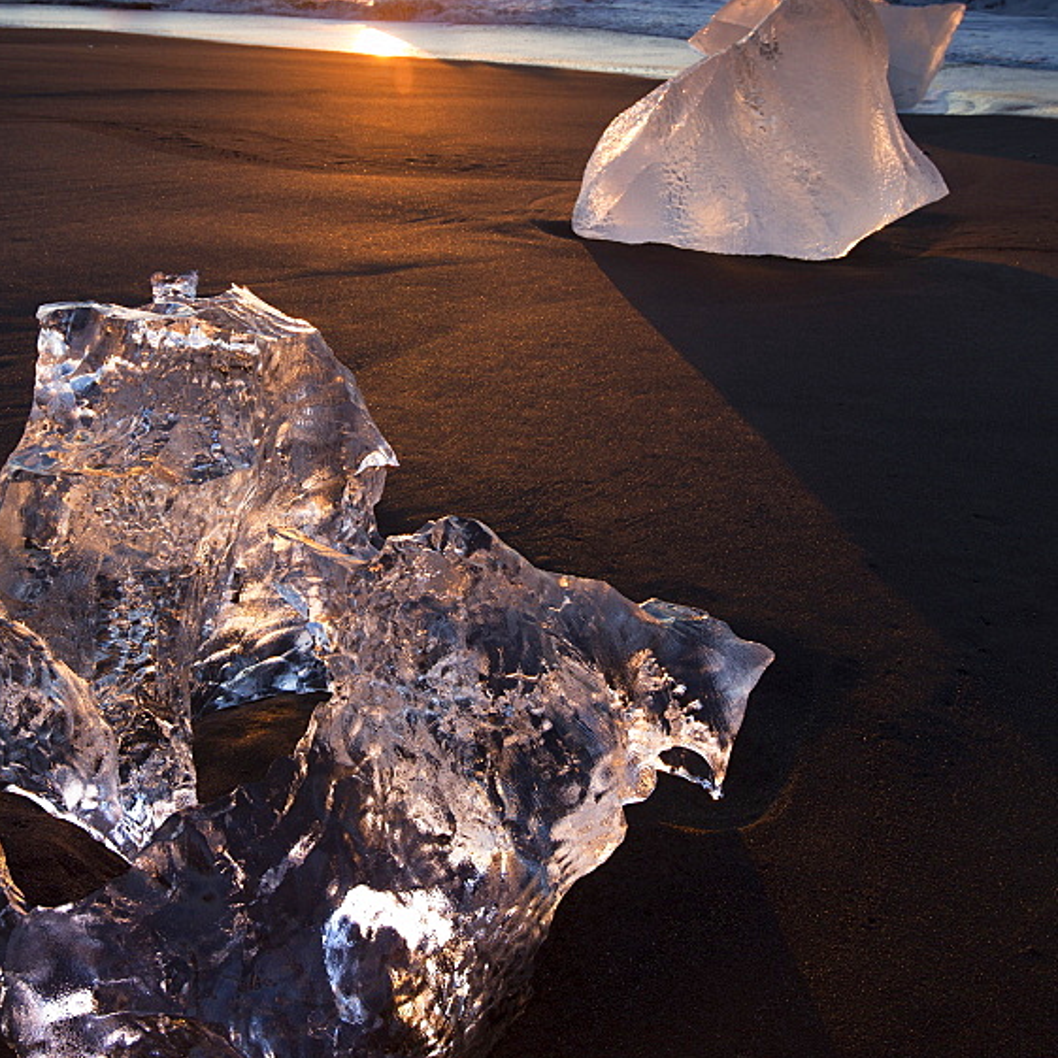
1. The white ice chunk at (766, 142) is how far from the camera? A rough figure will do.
Maybe 4.7 m.
